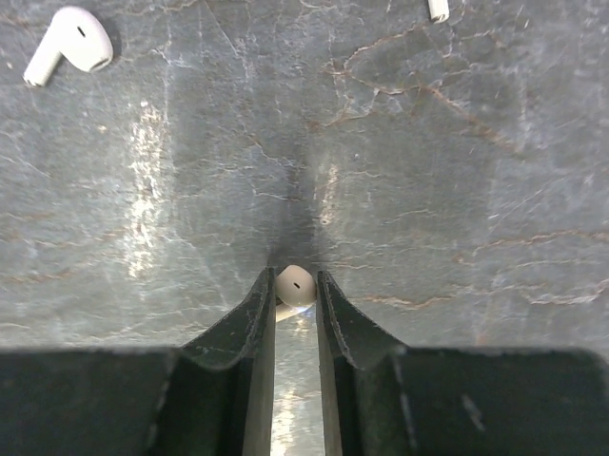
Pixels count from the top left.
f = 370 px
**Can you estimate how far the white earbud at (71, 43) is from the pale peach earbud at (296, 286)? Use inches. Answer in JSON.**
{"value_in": 4.4}

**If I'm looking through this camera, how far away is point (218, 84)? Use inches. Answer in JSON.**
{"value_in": 5.2}

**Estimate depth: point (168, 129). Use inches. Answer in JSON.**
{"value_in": 5.3}

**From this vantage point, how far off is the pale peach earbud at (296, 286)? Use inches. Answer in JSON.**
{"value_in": 5.8}

